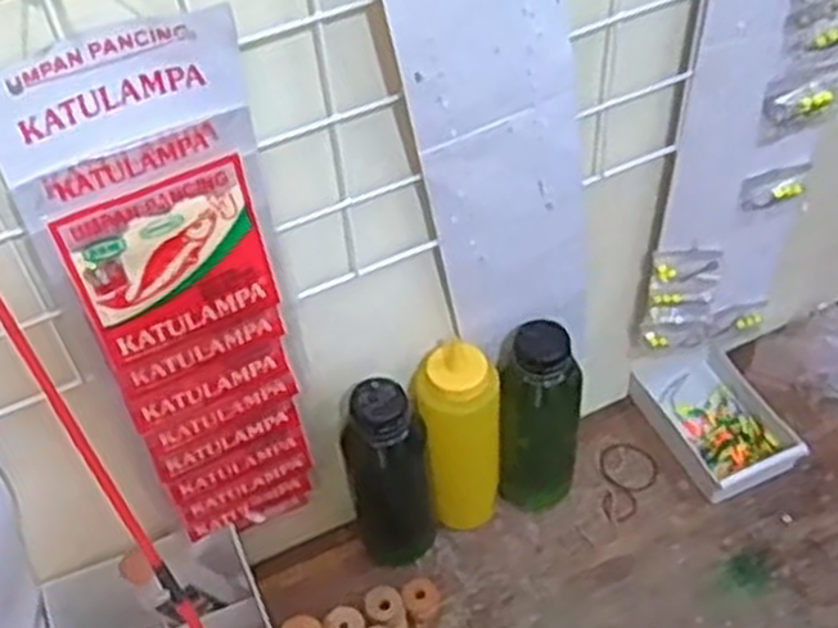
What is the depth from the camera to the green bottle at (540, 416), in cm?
78.6
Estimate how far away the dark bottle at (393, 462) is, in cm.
76.4
